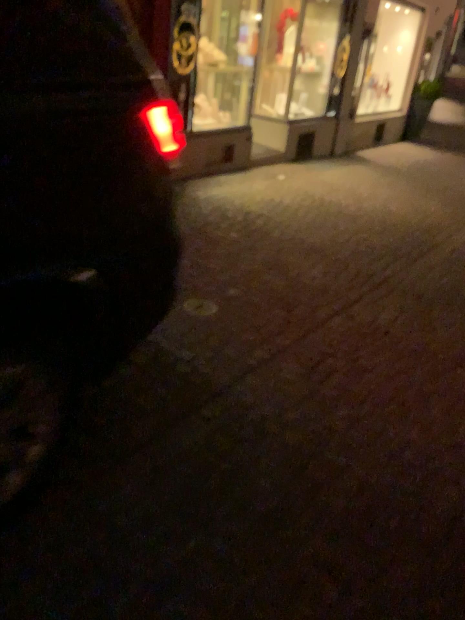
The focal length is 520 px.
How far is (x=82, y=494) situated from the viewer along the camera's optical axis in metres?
1.67

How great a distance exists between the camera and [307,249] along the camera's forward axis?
4.38m

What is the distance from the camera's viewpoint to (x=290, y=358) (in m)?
2.70

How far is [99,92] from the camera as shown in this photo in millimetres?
1366

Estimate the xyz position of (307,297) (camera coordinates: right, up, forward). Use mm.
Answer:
(506, 36, 3484)

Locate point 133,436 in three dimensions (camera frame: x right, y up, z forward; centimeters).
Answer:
(-37, -49, 195)

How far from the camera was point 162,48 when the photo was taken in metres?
1.59

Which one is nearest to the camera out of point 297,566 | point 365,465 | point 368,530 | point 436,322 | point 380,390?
point 297,566

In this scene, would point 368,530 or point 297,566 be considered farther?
point 368,530

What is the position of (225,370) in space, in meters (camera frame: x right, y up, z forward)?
(-0.03, -0.32, 2.50)

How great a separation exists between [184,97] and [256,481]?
132 cm

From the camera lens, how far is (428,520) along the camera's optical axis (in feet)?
5.62

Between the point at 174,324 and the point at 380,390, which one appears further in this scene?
the point at 174,324

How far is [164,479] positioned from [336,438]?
2.39 feet

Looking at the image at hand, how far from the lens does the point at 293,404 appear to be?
231 cm

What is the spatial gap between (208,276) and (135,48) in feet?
6.74

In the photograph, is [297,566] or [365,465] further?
[365,465]

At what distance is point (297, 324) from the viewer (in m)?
3.09

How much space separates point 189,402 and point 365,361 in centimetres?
106

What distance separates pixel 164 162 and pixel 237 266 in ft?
7.25

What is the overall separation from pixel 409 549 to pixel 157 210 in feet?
4.22

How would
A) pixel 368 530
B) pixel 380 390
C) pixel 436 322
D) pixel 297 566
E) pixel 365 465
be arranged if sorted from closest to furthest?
1. pixel 297 566
2. pixel 368 530
3. pixel 365 465
4. pixel 380 390
5. pixel 436 322

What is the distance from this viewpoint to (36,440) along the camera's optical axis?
4.97 feet
